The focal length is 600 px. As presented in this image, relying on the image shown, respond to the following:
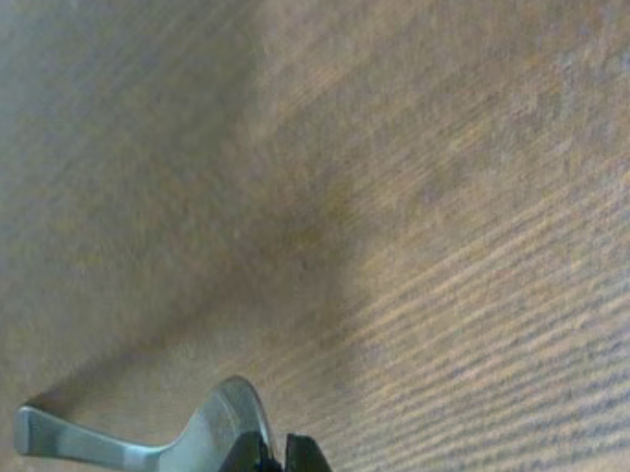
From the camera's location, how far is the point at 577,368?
6.01 inches

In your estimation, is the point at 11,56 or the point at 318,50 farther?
the point at 11,56

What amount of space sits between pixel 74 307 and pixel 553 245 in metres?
0.167

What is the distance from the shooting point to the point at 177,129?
0.667 feet

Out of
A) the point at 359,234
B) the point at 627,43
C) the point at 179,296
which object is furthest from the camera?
the point at 179,296

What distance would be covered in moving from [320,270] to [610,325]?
78 millimetres

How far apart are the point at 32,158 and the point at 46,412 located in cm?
10.1

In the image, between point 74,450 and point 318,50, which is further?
point 74,450

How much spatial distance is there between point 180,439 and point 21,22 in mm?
177

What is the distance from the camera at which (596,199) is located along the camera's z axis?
15.2cm

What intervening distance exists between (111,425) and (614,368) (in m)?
0.164

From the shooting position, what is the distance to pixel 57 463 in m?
0.221

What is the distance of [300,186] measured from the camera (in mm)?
184

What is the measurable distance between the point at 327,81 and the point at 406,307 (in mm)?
71

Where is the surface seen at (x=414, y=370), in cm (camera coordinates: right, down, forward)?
(2.7, 3.8, 16.9)

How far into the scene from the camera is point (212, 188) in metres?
0.197

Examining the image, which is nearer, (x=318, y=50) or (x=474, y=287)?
(x=474, y=287)

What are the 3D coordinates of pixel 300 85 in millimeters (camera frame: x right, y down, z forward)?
(-5, -46, 185)

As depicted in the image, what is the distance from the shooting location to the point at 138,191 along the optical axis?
0.209 metres

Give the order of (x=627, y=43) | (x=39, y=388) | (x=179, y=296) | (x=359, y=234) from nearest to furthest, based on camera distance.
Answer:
(x=627, y=43) → (x=359, y=234) → (x=179, y=296) → (x=39, y=388)

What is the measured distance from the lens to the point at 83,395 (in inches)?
8.55

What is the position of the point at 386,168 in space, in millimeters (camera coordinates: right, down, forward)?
(20, -19, 174)

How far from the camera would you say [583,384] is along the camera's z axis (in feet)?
0.500
